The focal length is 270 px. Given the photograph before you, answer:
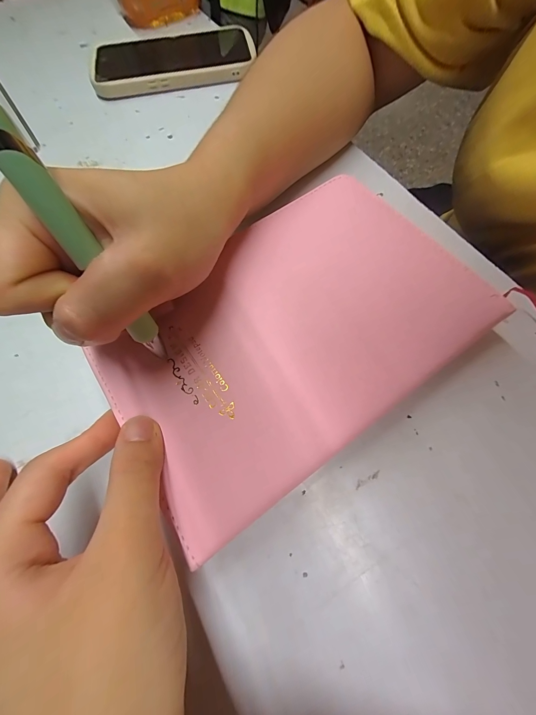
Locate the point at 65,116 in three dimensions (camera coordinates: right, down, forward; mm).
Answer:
(-200, -237, 263)

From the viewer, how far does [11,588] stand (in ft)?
0.256

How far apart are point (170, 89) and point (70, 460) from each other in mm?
352

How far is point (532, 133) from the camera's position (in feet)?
0.508

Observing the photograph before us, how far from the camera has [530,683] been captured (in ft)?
0.372

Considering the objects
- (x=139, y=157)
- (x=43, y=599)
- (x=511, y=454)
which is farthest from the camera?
(x=139, y=157)

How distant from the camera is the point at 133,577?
81 mm

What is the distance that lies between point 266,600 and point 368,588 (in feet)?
0.157

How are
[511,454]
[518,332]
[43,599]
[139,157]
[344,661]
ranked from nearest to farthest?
[43,599] < [344,661] < [511,454] < [518,332] < [139,157]

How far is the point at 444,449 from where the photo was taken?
0.142m

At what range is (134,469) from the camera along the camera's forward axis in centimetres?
10.3

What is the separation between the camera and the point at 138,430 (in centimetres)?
12.1

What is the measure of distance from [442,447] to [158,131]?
0.344m

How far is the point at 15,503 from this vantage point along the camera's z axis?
9.7 centimetres

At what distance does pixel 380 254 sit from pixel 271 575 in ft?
0.627

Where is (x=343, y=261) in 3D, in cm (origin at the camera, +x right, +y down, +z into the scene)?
(5.0, -6.4, 17.7)

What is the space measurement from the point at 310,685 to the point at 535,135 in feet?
0.974

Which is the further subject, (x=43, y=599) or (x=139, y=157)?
(x=139, y=157)

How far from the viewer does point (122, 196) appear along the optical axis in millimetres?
100

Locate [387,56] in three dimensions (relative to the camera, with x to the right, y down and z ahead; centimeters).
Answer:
(9.1, -23.1, 20.5)

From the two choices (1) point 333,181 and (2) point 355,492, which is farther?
(1) point 333,181

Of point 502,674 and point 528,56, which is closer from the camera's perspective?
point 502,674

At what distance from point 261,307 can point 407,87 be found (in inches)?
9.35
